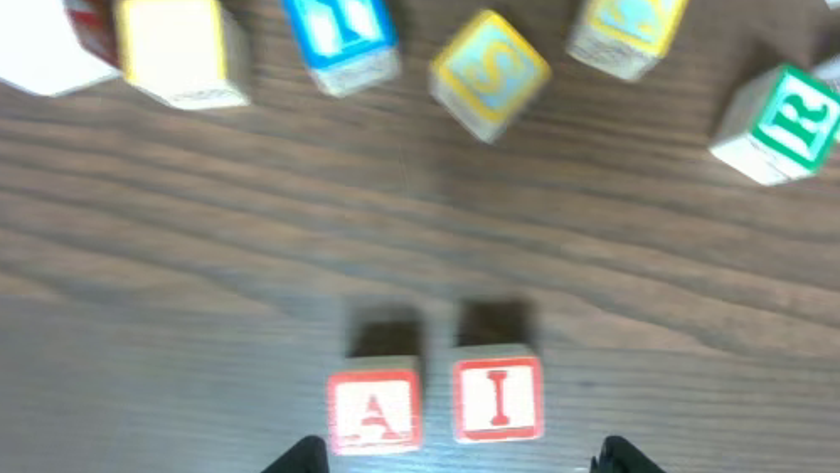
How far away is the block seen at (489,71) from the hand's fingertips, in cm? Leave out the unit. 14.2
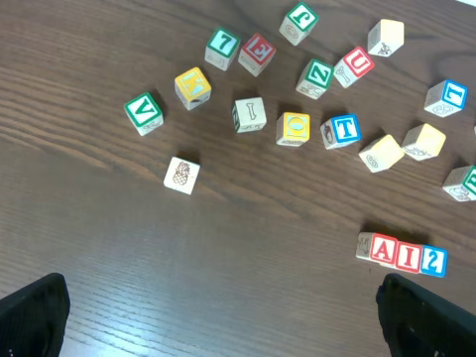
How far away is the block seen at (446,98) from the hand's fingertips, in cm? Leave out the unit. 41.4
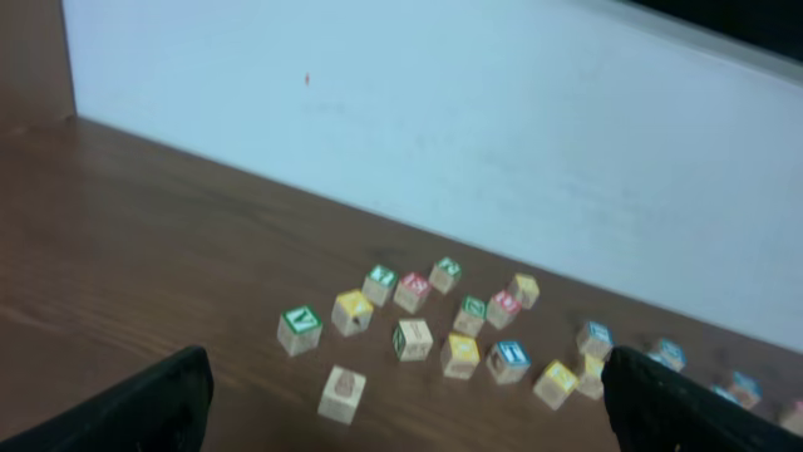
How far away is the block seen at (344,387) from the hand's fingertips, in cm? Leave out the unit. 27.1
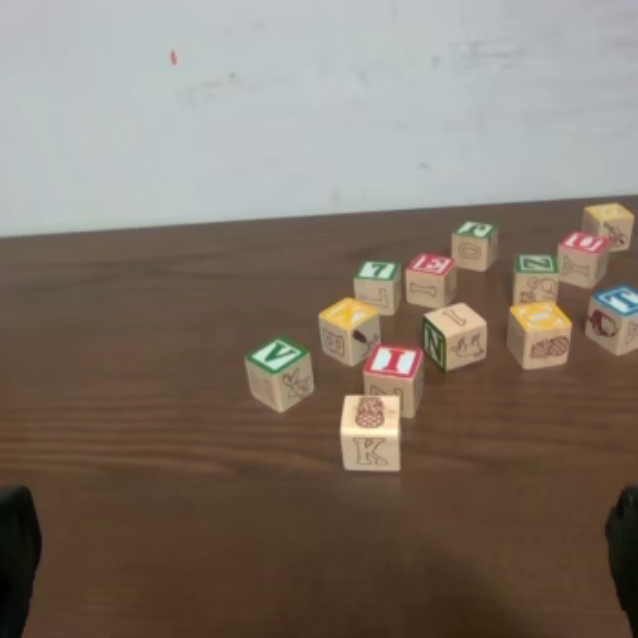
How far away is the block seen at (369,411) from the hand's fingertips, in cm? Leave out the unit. 22.1
